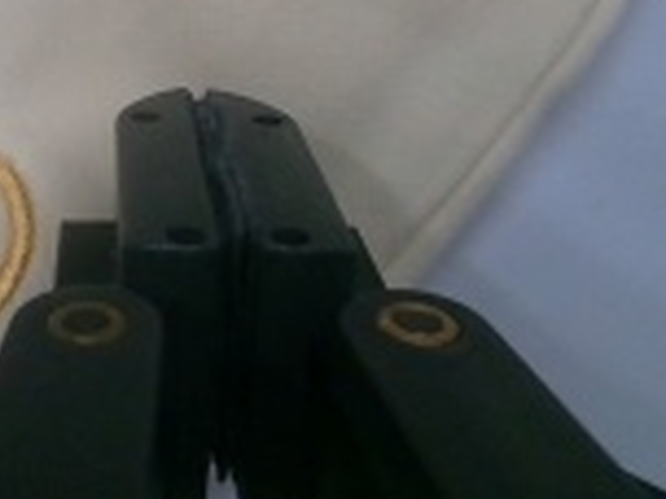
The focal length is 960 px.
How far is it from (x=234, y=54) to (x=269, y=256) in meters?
0.061

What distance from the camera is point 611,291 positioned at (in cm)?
14.1

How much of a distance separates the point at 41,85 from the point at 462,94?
59mm

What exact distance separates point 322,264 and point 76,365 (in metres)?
0.023

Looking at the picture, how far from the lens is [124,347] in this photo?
7.1 cm

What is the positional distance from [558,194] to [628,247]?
2.1 centimetres

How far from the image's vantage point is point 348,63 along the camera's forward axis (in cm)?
13.3

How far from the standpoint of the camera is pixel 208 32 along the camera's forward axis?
0.439ft

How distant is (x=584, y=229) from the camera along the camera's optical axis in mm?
130

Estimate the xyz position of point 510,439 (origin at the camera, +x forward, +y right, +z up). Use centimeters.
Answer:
(6.6, 1.1, -1.2)

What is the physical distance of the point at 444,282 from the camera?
125 millimetres

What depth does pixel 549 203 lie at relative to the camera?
0.126 m

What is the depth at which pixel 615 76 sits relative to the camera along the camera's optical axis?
0.129 meters

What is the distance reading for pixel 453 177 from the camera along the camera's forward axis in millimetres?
128

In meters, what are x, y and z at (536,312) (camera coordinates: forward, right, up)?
(0.125, 0.024, -0.007)

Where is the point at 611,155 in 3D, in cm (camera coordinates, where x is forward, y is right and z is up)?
(12.8, 3.4, 1.2)
